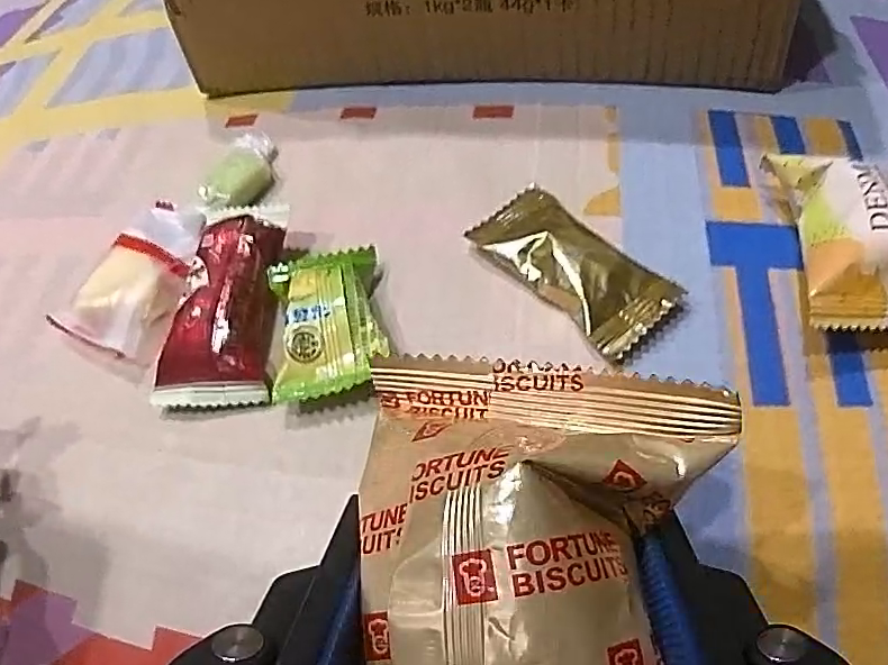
Does the width of the gold packet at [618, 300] fall short of 0.009 metres? Return a boolean.
False
Must the gold packet go left or right to be in the horizontal centre of the picture?
Left.
